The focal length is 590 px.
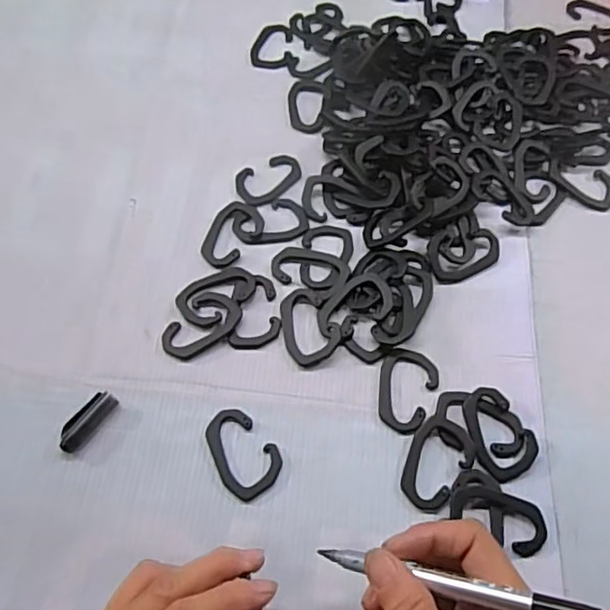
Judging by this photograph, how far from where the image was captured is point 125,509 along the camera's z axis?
13.11 inches

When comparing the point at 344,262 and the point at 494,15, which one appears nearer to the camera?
the point at 344,262

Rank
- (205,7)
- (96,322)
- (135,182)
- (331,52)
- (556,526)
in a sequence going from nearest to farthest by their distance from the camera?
(556,526) → (96,322) → (135,182) → (331,52) → (205,7)

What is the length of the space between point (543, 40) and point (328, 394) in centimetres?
37.9

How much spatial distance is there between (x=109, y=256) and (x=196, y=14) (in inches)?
10.93

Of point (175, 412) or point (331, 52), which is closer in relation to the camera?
point (175, 412)

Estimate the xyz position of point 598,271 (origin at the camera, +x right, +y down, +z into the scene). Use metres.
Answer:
(0.205, -0.024, 0.414)

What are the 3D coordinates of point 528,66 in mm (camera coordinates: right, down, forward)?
(185, -198, 492)

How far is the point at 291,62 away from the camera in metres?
0.515

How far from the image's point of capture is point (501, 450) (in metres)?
0.348

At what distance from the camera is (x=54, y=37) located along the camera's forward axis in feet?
1.774

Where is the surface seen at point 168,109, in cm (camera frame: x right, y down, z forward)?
(-11.1, -16.0, 48.4)

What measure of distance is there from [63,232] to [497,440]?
0.326 m

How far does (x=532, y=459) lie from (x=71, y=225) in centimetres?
34.7

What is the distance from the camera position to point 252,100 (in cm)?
49.1

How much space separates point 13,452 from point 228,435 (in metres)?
0.126

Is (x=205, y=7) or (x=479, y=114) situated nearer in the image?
(x=479, y=114)

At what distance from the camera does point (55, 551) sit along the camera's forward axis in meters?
0.321

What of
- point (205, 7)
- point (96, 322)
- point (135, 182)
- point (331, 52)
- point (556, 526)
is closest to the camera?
point (556, 526)

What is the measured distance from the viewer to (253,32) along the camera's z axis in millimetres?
538

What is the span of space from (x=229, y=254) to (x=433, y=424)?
178 mm

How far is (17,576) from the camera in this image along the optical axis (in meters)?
0.312

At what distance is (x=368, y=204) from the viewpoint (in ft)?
1.397
